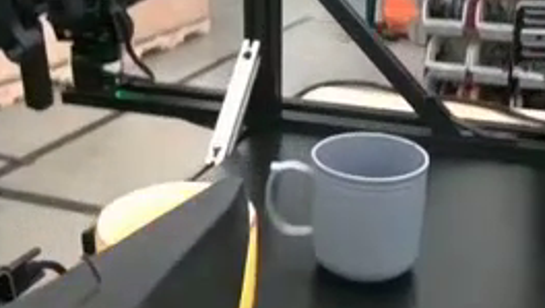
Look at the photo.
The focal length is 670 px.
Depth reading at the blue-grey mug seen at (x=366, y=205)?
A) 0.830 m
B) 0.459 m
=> B) 0.459 m
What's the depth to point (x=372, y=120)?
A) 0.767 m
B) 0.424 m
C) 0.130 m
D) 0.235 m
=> A) 0.767 m
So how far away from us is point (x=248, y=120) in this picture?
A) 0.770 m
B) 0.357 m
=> A) 0.770 m
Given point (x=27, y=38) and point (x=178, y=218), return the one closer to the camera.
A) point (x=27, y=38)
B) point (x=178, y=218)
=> B) point (x=178, y=218)
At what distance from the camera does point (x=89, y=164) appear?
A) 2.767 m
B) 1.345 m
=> A) 2.767 m
